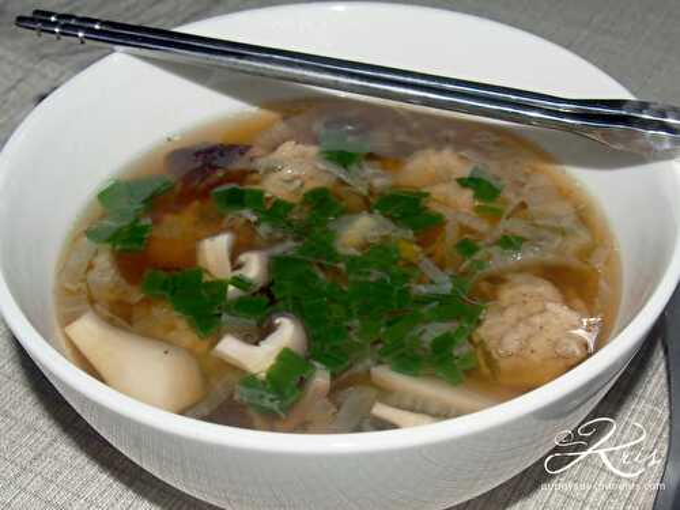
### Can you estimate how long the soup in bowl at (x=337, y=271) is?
13.5 cm.

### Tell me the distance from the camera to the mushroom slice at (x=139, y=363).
33.0 cm.

